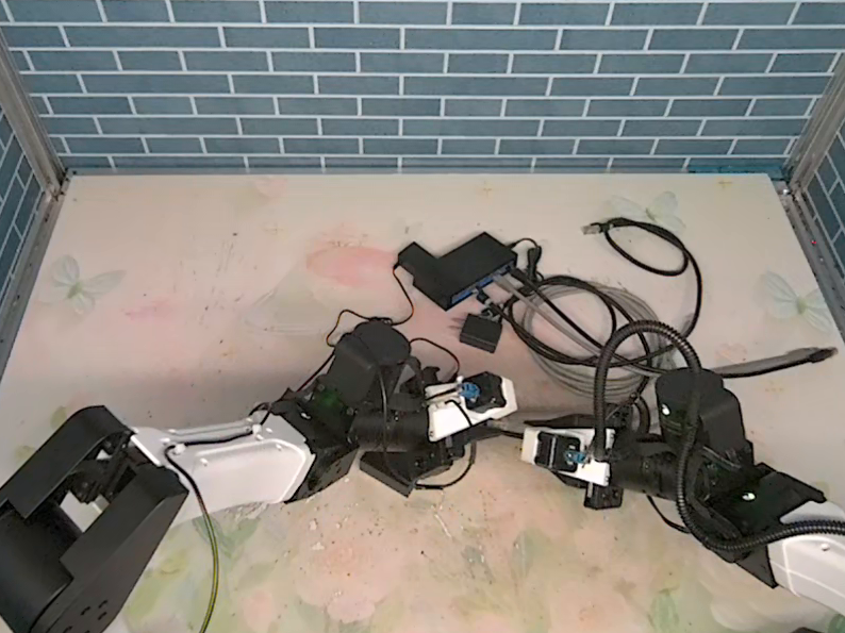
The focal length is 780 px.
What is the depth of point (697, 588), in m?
0.845
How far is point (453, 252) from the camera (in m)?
1.106
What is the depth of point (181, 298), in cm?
109.0
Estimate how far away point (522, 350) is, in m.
1.026
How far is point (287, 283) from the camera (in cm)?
111.0
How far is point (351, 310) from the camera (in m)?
1.073
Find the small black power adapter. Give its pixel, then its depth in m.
(480, 331), 1.037 m
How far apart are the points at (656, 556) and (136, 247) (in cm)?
80.3
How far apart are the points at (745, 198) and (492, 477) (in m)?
0.642
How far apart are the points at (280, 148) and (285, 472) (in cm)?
71.2
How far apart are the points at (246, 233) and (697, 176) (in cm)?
72.6
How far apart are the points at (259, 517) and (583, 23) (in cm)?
76.0
